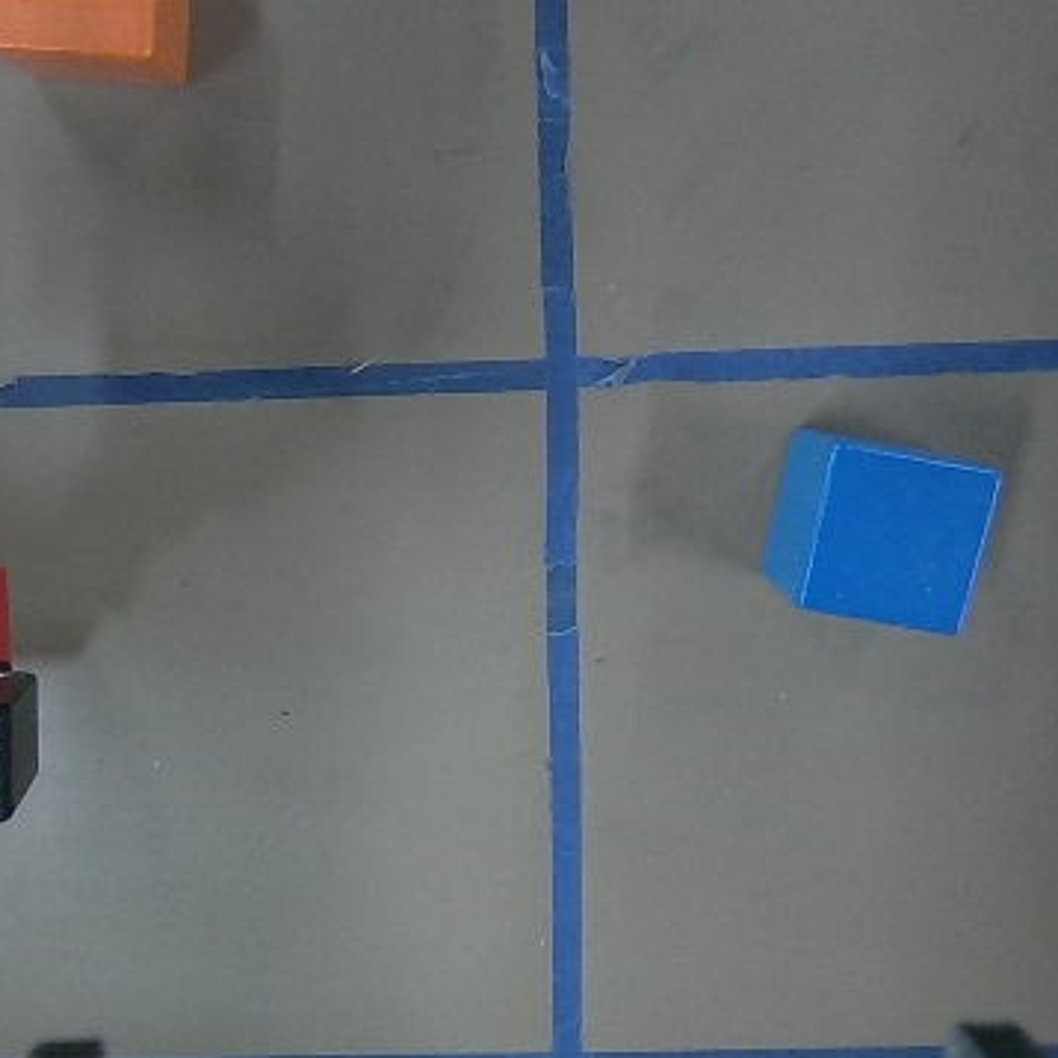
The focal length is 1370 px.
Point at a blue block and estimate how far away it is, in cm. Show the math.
Position in the image: (879, 524)
Opposite edges: (775, 511), (983, 556)
Apparent size = sqrt((983 - 775)**2 + (556 - 511)**2) = 213 px
Real size ~ 6.2 cm
Distance from the camera = focal length * real size / apparent size = 1370 * 6.2 / 213 = 39.9 cm
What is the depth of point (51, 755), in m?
0.463
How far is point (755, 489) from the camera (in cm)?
43.9
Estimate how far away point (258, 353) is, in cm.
43.6
